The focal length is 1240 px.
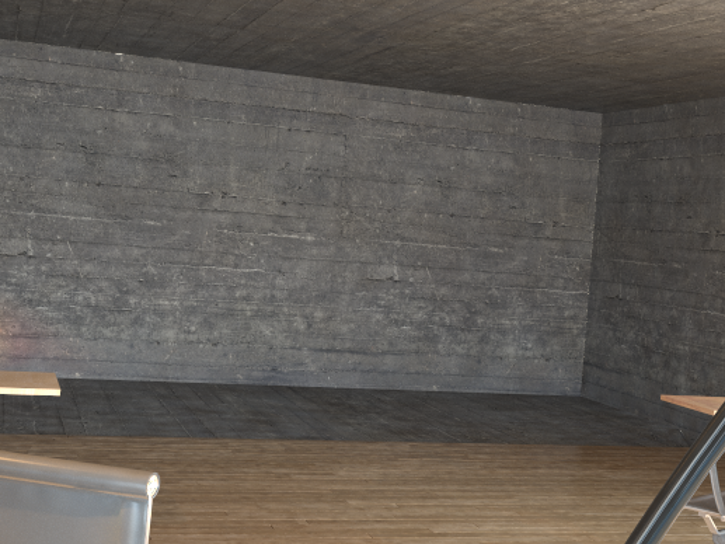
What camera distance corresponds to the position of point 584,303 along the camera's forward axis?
1123cm

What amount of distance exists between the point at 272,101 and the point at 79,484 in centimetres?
919

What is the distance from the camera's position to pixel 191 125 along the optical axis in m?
10.2

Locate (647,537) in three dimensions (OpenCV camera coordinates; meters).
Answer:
(0.15, 0.14, 0.65)

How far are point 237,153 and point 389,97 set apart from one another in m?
1.40

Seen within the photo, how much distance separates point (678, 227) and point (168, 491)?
537 centimetres

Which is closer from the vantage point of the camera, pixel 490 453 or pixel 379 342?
pixel 490 453

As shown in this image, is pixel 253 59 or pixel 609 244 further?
pixel 609 244

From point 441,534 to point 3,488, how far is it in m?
4.19

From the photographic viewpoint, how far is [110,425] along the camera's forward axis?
26.2 feet

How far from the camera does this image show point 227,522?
5349 mm

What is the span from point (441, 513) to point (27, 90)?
18.4 ft

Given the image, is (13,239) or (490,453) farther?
(13,239)

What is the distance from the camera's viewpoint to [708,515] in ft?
12.9

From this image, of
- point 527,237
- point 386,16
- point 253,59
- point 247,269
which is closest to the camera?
point 386,16

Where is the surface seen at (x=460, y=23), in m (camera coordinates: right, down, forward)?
(0.57, -1.44, 7.09)

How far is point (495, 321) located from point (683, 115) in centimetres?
252

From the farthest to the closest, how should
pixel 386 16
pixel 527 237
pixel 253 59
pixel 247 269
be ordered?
pixel 527 237, pixel 247 269, pixel 253 59, pixel 386 16

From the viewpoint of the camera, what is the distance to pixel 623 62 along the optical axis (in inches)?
315

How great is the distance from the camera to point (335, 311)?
10587mm

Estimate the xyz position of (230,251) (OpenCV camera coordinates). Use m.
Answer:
(-1.08, -0.17, 10.31)

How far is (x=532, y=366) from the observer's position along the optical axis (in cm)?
1112

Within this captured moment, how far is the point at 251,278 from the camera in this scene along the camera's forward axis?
34.0 feet
